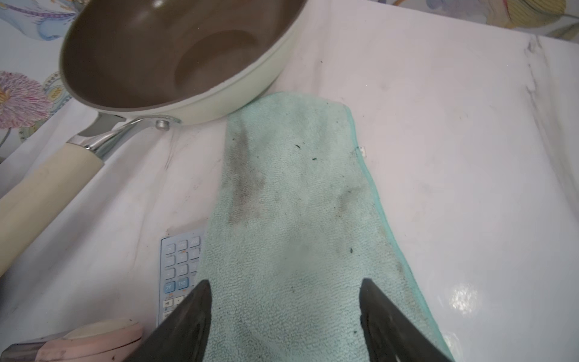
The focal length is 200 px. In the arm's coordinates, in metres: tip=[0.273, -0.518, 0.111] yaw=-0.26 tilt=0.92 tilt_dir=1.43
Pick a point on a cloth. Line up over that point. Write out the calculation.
Cloth: pixel (297, 204)
Going straight down, the gripper lands at: (304, 285)
Error right in the picture: about -0.004 m
Error up in the picture: about 0.069 m
Picture right, in the arm's axes = (cos(yaw), sin(yaw)) = (cos(-0.26), sin(-0.26)) = (0.966, -0.257)
Picture up, in the arm's axes = (-sin(yaw), cos(yaw)) = (0.257, 0.966)
Move = error right * picture right + error up * picture up = -0.004 * (0.966, -0.257) + 0.069 * (0.257, 0.966) = (0.014, 0.068) m
Target = tip + move = (0.273, -0.518) + (0.014, 0.068) = (0.287, -0.450) m
Distance to move = sqrt(0.014^2 + 0.068^2) = 0.069 m
Lined up before moving (within 0.02 m)? 0.069 >= 0.02, so no
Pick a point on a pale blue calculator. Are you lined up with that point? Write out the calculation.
Pale blue calculator: pixel (180, 269)
Going straight down, the gripper lands at: (304, 285)
Error right in the picture: about -0.114 m
Error up in the picture: about 0.013 m
Picture right, in the arm's axes = (cos(yaw), sin(yaw)) = (cos(-0.26), sin(-0.26)) = (0.966, -0.257)
Picture up, in the arm's axes = (-sin(yaw), cos(yaw)) = (0.257, 0.966)
Move = error right * picture right + error up * picture up = -0.114 * (0.966, -0.257) + 0.013 * (0.257, 0.966) = (-0.107, 0.042) m
Target = tip + move = (0.273, -0.518) + (-0.107, 0.042) = (0.166, -0.476) m
Distance to move = sqrt((-0.107)^2 + 0.042^2) = 0.115 m
Lined up (within 0.02 m)? 0.115 >= 0.02, so no
